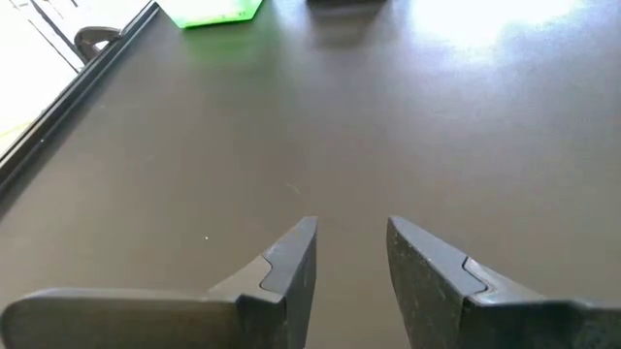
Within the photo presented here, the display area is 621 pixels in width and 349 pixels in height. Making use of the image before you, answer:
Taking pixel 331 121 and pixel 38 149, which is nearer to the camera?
pixel 331 121

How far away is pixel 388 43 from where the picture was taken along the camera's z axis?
1.115 ft

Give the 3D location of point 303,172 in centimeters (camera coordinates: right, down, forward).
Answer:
(-0.8, -0.5, 25.1)

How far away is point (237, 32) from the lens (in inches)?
17.04

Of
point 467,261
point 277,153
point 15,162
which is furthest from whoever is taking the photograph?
point 15,162

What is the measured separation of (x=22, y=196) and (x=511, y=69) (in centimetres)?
47.6

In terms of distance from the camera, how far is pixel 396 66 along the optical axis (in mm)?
312

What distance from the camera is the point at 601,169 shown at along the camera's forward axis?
0.656 feet

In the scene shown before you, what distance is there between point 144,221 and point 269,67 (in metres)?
0.21

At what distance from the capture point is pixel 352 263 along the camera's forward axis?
0.20 m

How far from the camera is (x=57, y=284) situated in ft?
0.76

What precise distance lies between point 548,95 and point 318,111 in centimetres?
18.8

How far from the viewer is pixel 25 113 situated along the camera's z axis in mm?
2256

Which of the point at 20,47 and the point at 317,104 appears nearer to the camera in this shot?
the point at 317,104

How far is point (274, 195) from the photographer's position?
24.2cm

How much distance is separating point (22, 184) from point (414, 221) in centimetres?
38.0

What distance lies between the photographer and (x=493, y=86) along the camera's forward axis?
26.6 centimetres

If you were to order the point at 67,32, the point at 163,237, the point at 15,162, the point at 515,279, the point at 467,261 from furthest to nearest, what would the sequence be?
the point at 67,32 > the point at 15,162 > the point at 163,237 > the point at 515,279 > the point at 467,261

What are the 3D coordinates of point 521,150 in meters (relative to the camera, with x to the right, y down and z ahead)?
(0.148, -0.019, 0.221)

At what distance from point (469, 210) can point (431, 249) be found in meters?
0.14

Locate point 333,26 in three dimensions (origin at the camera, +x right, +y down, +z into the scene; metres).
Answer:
(0.025, -0.187, 0.387)

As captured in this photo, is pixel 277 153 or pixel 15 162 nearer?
pixel 277 153

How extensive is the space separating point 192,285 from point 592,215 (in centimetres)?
25.1
